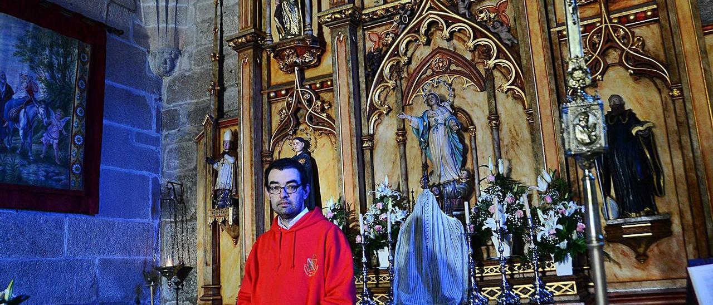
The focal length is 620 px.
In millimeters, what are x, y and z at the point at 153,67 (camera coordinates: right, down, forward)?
(-2735, -1144, 8320)

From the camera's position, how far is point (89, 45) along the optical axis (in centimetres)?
746

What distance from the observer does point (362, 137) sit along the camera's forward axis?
251 inches

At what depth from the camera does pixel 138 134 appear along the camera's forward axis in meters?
7.95

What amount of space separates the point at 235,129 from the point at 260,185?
90 cm

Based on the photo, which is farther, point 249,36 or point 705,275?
point 249,36

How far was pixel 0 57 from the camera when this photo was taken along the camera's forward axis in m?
6.52

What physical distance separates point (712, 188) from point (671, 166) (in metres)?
0.38

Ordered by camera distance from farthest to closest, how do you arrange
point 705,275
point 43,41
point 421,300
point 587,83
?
point 43,41, point 421,300, point 705,275, point 587,83

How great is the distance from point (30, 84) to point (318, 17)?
325 centimetres

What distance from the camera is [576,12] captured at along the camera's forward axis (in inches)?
110

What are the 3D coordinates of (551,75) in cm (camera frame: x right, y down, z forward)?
(176, -70, 559)

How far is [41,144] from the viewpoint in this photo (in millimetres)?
6809

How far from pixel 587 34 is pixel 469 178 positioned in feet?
5.55

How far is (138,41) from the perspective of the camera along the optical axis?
823cm

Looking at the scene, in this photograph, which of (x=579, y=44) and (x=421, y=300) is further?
(x=421, y=300)

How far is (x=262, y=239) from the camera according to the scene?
12.5 ft

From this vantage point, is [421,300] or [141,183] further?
[141,183]

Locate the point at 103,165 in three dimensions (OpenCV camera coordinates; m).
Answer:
(-3.05, 0.15, 7.43)

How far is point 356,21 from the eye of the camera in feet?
21.9

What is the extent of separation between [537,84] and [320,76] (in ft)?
7.97

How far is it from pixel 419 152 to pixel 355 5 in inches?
69.9

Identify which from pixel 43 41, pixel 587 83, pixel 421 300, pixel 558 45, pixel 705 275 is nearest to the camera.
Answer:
pixel 587 83
